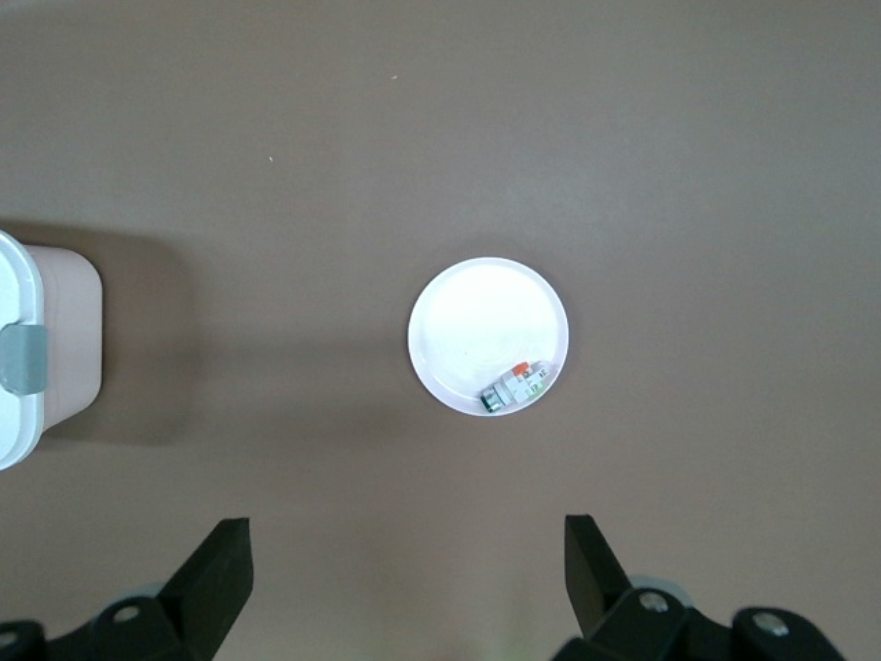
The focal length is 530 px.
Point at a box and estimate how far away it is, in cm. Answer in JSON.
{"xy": [48, 344], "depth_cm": 50.3}
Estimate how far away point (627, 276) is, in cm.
61.8
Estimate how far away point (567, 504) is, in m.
0.66
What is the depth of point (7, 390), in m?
0.49
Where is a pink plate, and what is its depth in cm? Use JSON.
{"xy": [475, 324], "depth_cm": 62.6}
